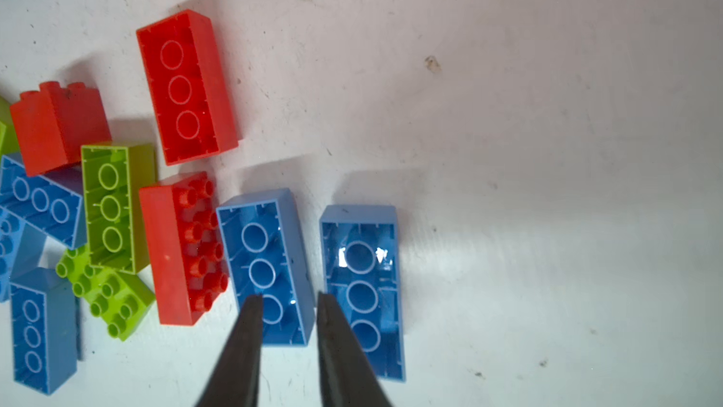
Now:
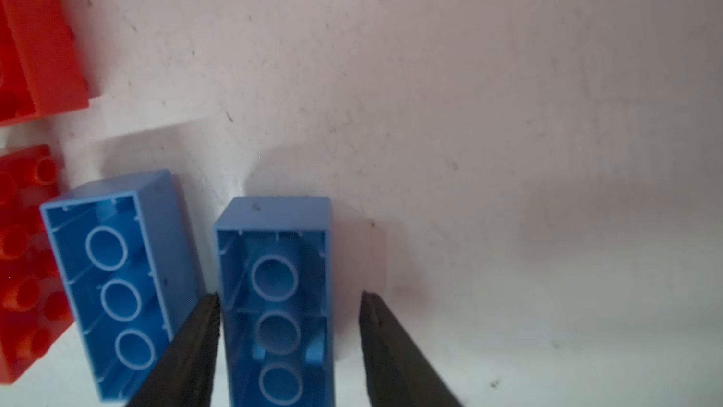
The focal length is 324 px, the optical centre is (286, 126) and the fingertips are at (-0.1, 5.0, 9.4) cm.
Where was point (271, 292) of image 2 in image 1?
[357, 267]
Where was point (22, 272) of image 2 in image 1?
[199, 252]
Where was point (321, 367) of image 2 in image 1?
[393, 327]
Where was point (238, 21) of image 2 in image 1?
[336, 90]
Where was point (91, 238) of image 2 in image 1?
[245, 230]
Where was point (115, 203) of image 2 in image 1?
[261, 207]
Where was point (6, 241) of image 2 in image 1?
[194, 231]
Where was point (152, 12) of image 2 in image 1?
[279, 85]
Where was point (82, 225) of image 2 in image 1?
[238, 222]
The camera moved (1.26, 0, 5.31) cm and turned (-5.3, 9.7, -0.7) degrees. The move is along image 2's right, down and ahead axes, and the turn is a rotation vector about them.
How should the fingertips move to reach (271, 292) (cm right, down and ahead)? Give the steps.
In image 1: (357, 267)
Lens distortion: small
Without the rotation = (357, 267) rotated by (5.3, -9.7, 0.7) degrees = (298, 231)
Parallax in y = 231 - 292 = -61 px
Pixels from centre = 231 - 126 = 105 px
Depth = (focal length * move down - pixels from centre * move ahead) / parallax = (324 * 0 - 105 * 5.31) / (-61) = (0 - 557.55) / (-61) = -557.55 / (-61) = 9.1 cm
Right of the camera: about -0.4 cm
Down from the camera: about 4.4 cm
From the fingertips = (right, down, depth) - fingertips = (-0.4, 4.4, 9.1) - (-0.1, 5.0, 9.4) = (-0.3, -0.6, -0.3) cm
Between the fingers? yes
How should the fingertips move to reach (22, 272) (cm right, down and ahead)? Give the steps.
In image 1: (199, 252)
Lens distortion: small
Without the rotation = (199, 252) rotated by (5.3, -9.7, 0.7) degrees = (139, 224)
Parallax in x = 139 - 22 = 117 px
Pixels from centre = 139 - 286 = -147 px
Depth = (focal length * move right - pixels from centre * move ahead) / parallax = (324 * 1.26 - (-147) * 5.31) / 117 = (408.24 - (-780.57)) / 117 = 1188.81 / 117 = 10.2 cm
Right of the camera: about -8.3 cm
Down from the camera: about 4.3 cm
From the fingertips = (right, down, depth) - fingertips = (-8.3, 4.3, 10.2) - (-0.1, 5.0, 9.4) = (-8.2, -0.7, 0.8) cm
Between the fingers? no
